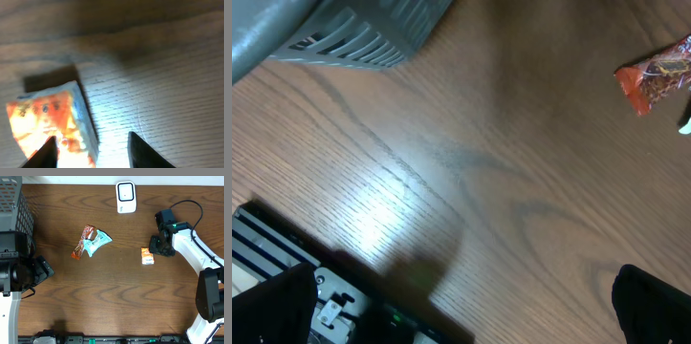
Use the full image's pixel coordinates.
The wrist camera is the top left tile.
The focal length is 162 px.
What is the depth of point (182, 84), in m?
0.127
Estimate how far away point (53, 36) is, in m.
0.124
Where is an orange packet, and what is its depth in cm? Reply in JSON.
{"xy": [51, 119], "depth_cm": 11.2}
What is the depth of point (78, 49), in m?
0.126
